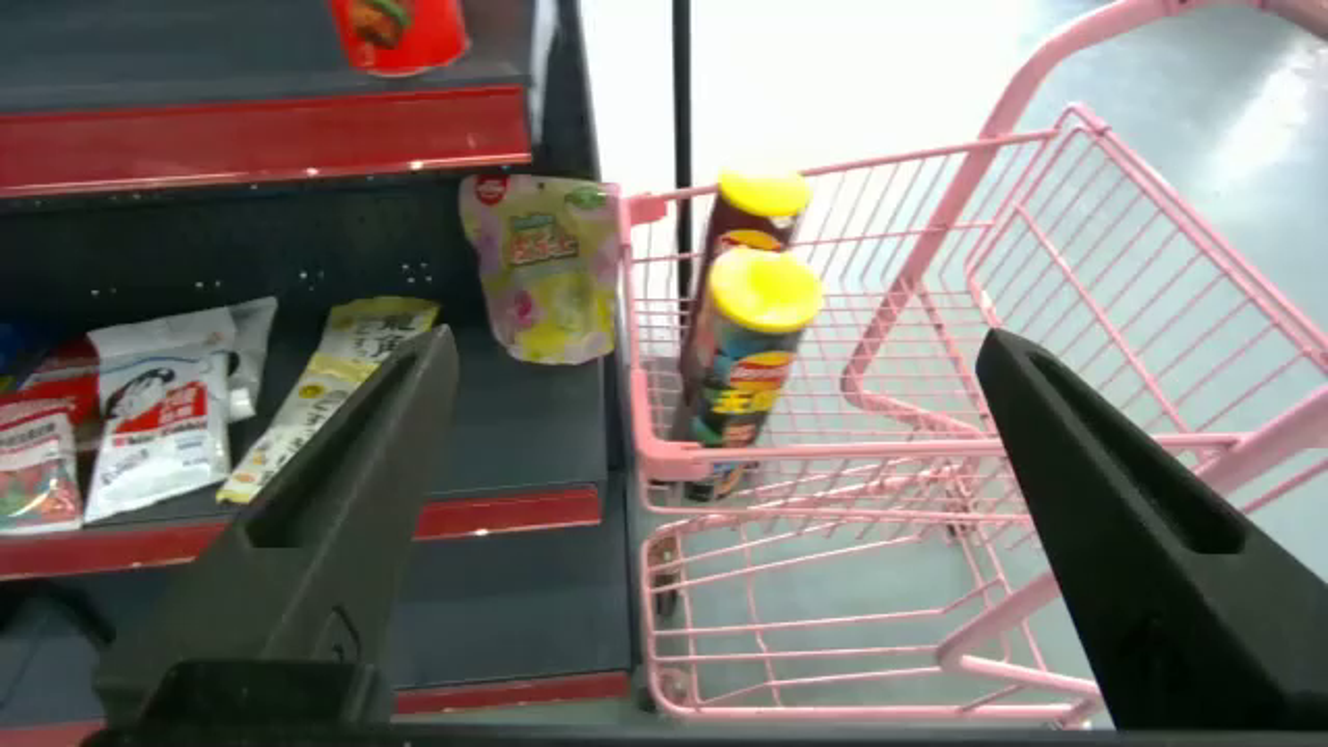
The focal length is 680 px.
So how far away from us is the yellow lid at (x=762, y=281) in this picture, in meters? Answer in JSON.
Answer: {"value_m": 0.413}
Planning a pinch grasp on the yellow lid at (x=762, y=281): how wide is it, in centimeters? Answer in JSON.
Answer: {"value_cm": 6.8}
